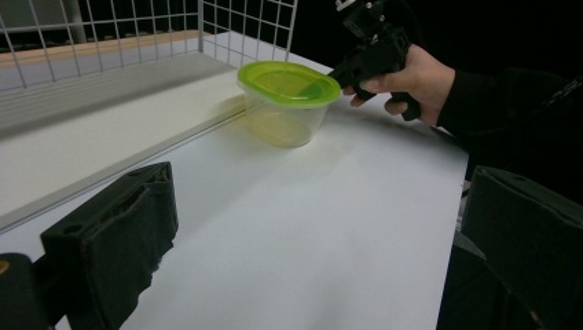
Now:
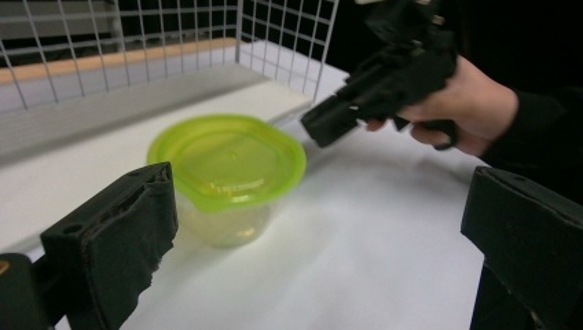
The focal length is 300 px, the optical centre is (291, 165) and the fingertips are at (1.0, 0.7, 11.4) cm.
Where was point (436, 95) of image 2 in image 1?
[389, 73]
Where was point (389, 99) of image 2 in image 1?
[349, 76]
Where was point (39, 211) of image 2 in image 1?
out of view
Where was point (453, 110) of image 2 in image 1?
[402, 84]
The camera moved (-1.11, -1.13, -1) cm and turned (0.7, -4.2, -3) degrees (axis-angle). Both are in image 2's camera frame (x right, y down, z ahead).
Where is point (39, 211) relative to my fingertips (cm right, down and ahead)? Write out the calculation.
In image 1: out of view, so can't triangulate
Depth by eye ≈ 20.2 cm
Right of the camera ≈ -17.2 cm
Down from the camera ≈ 3.1 cm
From the fingertips = (right, down, depth) - fingertips = (-17.2, 3.1, 20.2) - (1.0, 0.7, 11.4) = (-18.2, 2.4, 8.8) cm
Between the fingers? no
